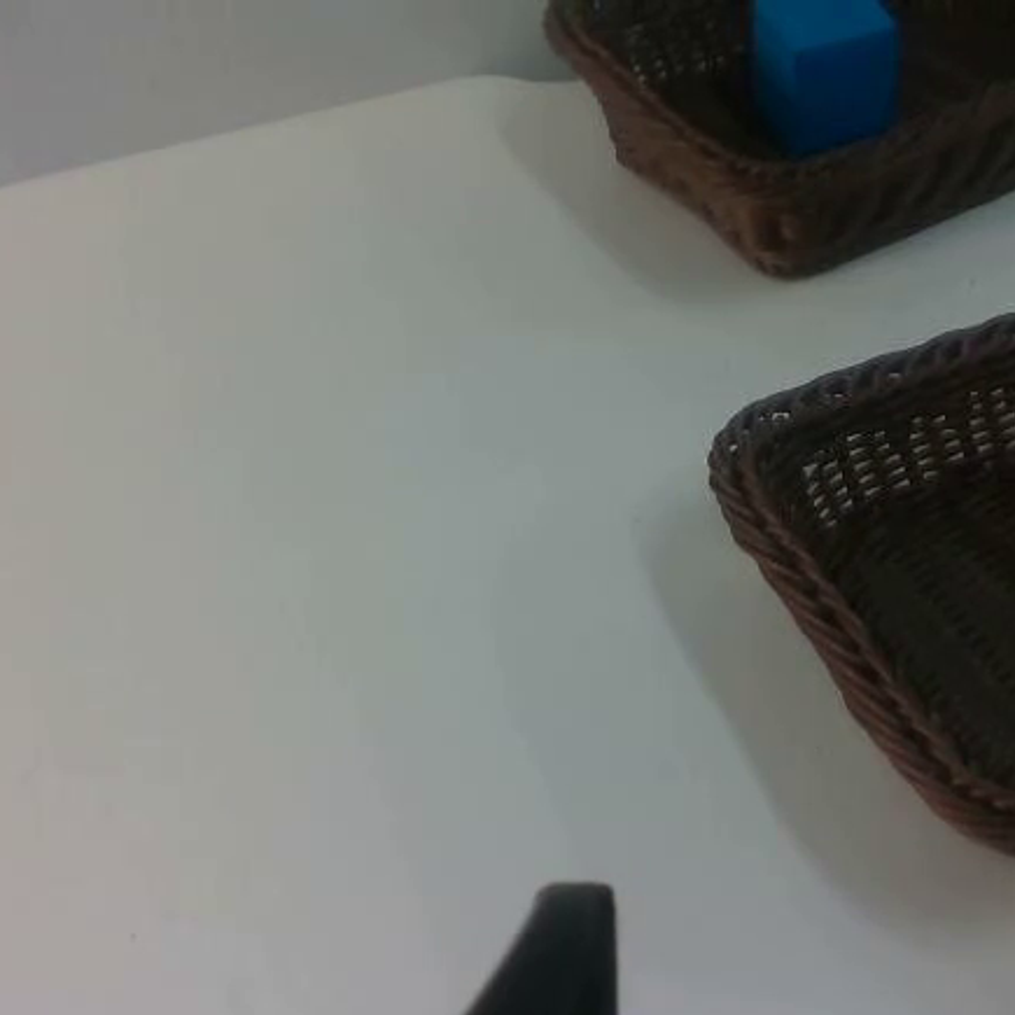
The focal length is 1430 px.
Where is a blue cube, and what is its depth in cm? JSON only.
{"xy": [824, 57], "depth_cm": 62.9}
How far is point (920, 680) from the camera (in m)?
0.47
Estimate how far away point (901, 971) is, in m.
0.42
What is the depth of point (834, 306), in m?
0.62
